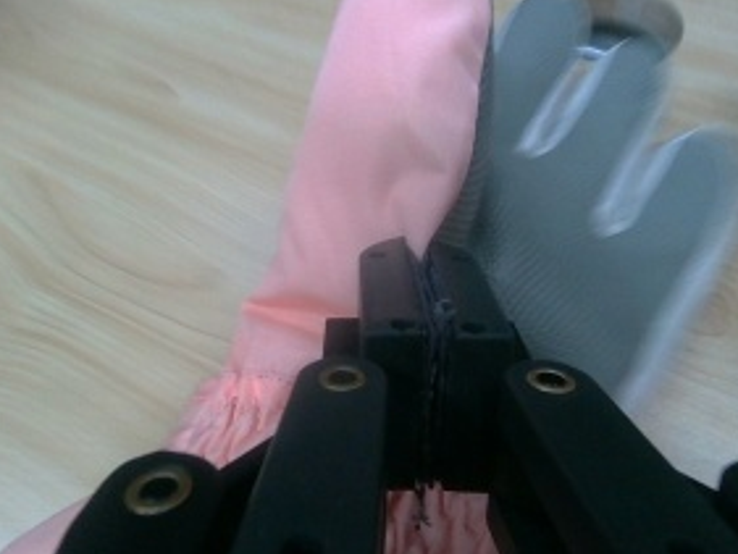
real distance the spot at pixel (621,350) to the spot at pixel (164,85) (millimeters): 195
the spot at pixel (621,350) distance from viewpoint (millimeters): 143
lens-to-spot at pixel (164,85) distance (millimeters): 229
closer to camera (the spot at pixel (284,135) vs the spot at pixel (106,395)): spot at pixel (106,395)
camera depth of the spot at pixel (305,219) (millimeters): 135
the spot at pixel (24,245)–the spot at pixel (699,350) distance (millimeters): 214
